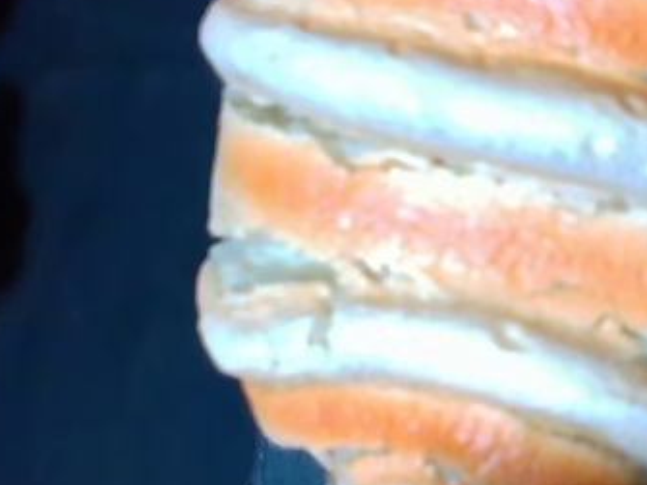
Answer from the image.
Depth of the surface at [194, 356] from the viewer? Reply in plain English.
Maybe 35.0 cm.
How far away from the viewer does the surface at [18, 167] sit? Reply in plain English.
Its depth is about 38.3 cm.
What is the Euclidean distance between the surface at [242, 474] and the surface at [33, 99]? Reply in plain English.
About 13.9 cm.
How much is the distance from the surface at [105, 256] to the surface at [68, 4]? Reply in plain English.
The distance is about 8.3 cm.
